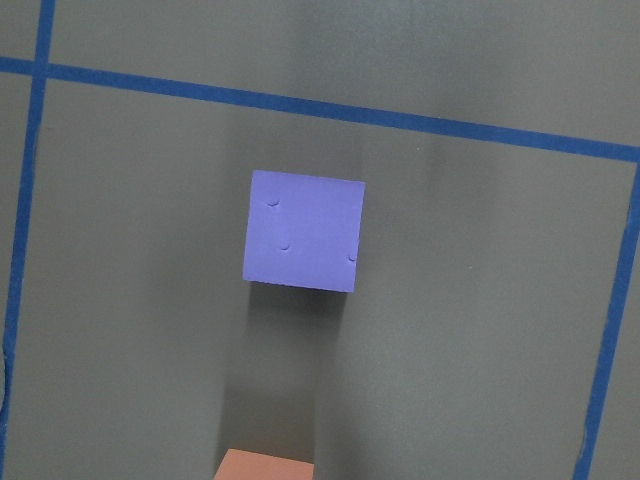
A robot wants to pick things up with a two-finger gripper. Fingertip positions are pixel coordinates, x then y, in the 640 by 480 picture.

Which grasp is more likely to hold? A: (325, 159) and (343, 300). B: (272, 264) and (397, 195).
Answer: A

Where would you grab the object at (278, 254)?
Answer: [[239, 221], [376, 236]]

